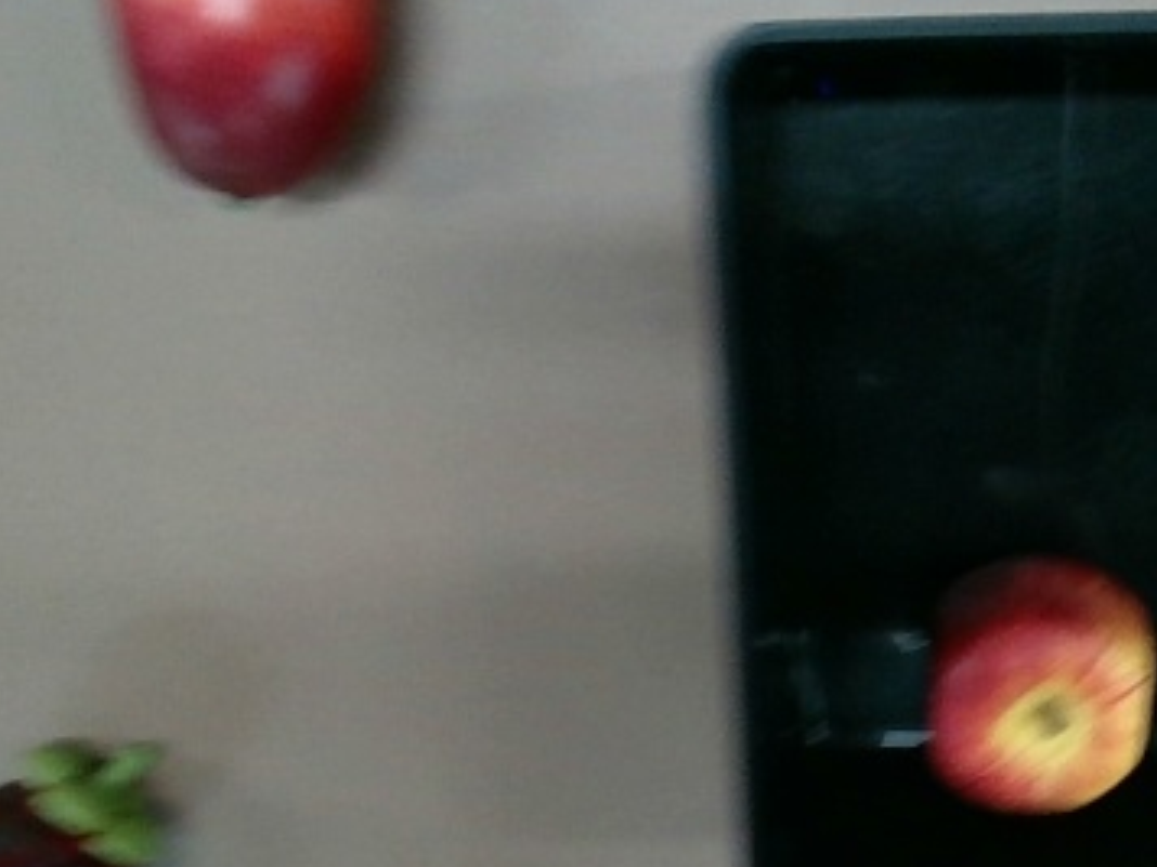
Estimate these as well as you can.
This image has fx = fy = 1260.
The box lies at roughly 14.2 inches from the camera.
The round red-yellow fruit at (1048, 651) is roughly 2.5 inches across.
